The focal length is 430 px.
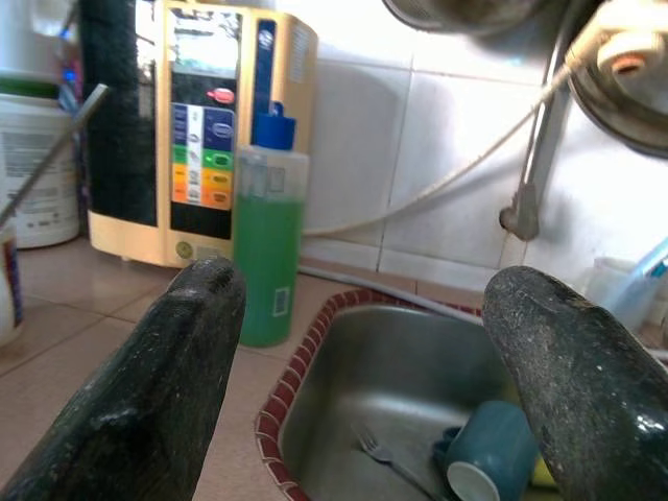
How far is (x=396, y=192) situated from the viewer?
56.7cm

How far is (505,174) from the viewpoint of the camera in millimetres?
534

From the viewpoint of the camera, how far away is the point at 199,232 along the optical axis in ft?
1.438

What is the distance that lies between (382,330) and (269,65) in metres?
0.322

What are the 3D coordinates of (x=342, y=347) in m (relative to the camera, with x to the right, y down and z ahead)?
(0.006, 0.115, 0.485)

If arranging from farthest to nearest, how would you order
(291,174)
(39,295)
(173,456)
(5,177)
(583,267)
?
1. (583,267)
2. (5,177)
3. (39,295)
4. (291,174)
5. (173,456)

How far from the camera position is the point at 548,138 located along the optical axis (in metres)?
0.515

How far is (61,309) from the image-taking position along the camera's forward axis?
0.386 metres

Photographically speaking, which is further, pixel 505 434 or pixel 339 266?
pixel 339 266

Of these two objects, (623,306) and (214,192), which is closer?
(214,192)

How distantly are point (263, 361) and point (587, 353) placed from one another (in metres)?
0.313

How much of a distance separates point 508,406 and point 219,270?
460 millimetres

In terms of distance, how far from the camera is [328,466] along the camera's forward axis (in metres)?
0.438

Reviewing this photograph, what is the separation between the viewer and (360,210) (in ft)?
1.908

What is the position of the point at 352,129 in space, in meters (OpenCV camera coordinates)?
(0.020, -0.156, 0.557)

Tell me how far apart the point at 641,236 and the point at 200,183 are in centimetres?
53.1

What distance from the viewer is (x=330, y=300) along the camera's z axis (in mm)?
488

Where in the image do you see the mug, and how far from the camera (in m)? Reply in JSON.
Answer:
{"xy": [492, 458], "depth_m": 0.409}
